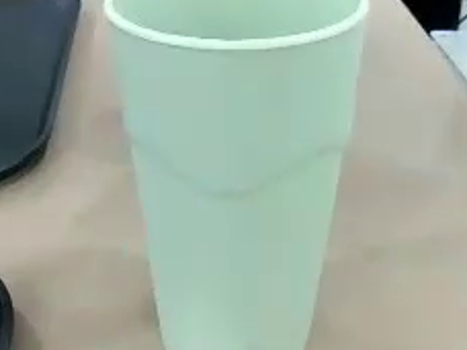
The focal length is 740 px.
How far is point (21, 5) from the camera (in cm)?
68.8
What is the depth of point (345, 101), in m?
0.239
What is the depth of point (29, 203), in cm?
43.0
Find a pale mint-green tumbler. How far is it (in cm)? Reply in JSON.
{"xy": [234, 46], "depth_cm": 20.7}
